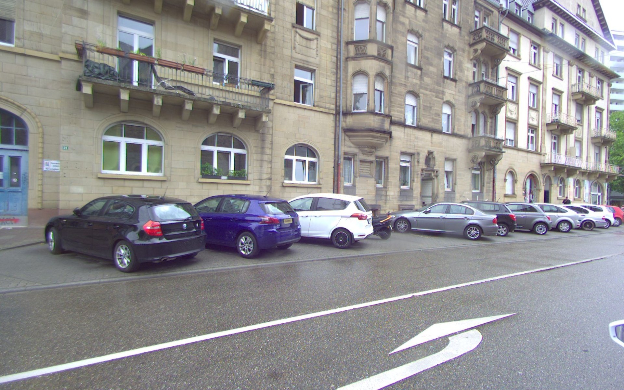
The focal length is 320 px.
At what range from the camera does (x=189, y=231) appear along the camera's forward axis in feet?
22.1

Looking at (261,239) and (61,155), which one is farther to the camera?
(61,155)

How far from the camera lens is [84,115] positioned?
10.7 metres

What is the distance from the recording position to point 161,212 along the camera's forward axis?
6.43m

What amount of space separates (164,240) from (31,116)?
806 cm

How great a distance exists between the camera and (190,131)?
494 inches

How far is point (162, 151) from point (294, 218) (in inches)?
265

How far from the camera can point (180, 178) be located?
1238 cm

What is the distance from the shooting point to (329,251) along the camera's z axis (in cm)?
958

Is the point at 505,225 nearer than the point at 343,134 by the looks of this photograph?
Yes

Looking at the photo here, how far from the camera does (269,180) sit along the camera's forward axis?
14.7 meters

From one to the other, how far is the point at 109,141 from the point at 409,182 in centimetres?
1579

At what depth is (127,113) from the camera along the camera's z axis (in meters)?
11.4

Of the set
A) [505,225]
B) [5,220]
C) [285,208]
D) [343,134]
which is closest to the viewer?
[285,208]

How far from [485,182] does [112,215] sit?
24511 mm

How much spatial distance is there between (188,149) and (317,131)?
6.42m

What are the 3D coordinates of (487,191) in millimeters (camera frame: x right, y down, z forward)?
(13179, -445, 24378)

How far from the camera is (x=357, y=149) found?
57.6 feet

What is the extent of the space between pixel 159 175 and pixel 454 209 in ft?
38.5

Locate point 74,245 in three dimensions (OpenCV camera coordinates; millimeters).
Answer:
(-5184, 1010, 6920)

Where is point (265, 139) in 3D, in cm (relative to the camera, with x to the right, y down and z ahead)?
(-219, -247, 1422)

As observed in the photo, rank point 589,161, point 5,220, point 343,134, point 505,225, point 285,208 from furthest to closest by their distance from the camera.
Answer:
point 589,161 → point 343,134 → point 505,225 → point 5,220 → point 285,208

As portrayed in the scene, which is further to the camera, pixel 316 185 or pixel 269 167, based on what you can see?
pixel 316 185
